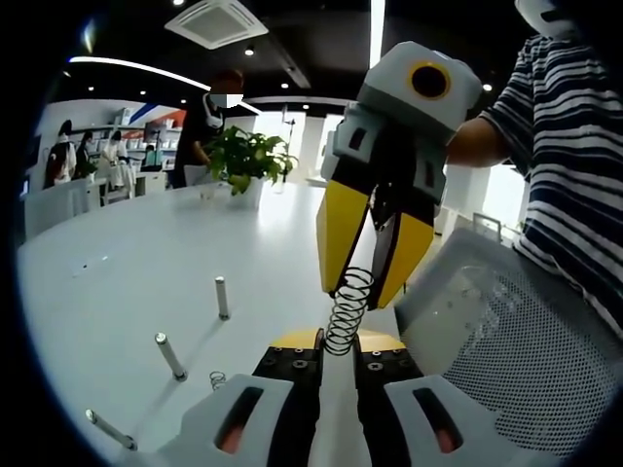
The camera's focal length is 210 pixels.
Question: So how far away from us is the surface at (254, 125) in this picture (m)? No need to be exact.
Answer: I'd say 4.26 m.

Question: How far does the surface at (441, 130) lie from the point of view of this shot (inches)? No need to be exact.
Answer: It's roughly 5 in from the lens.

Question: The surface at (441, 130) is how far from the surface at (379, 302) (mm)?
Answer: Somewhere around 127 mm.

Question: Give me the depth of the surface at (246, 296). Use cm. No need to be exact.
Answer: Maybe 28 cm.

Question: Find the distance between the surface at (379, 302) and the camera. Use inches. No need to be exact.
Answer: The camera is 3 in from the surface at (379, 302).

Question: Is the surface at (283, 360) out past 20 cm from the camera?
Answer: No

